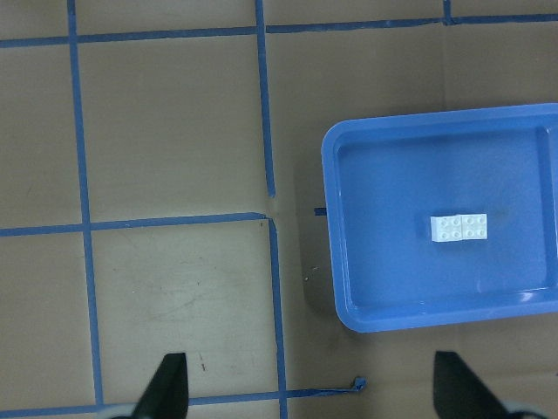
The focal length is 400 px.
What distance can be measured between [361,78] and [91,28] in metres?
0.35

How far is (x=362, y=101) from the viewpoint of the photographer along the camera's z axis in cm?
52.7

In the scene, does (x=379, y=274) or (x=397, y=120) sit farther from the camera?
(x=379, y=274)

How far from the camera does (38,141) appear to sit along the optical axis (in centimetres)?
51.5

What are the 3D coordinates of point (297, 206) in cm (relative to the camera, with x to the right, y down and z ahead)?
(2.0, -0.3, 52.7)

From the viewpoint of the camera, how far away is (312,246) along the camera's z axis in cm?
52.9

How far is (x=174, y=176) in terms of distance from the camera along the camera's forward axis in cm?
52.2

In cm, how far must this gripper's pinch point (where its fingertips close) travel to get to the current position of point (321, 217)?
37.3

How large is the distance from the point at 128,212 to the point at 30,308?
0.18 meters

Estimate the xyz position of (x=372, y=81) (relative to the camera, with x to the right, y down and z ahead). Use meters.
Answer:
(0.117, -0.166, 0.527)

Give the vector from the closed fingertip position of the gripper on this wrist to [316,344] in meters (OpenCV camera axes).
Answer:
(0.032, 0.120, 0.372)

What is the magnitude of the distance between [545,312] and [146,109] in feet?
1.95

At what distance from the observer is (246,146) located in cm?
52.4

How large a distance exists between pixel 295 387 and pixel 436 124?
0.38 metres

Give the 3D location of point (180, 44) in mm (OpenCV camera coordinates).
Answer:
(-132, -212, 518)

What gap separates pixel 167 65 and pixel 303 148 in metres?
0.20

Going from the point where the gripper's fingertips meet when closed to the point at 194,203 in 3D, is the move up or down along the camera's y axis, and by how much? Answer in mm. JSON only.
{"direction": "up", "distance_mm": 65}

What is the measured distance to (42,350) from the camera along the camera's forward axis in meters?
0.52

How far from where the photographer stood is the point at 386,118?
19.35 inches

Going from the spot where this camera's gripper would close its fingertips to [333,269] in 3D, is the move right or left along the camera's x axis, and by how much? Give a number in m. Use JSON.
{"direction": "right", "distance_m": 0.050}

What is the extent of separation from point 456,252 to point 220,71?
1.280ft

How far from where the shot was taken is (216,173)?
20.60 inches

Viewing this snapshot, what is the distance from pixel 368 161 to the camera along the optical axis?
20.73 inches
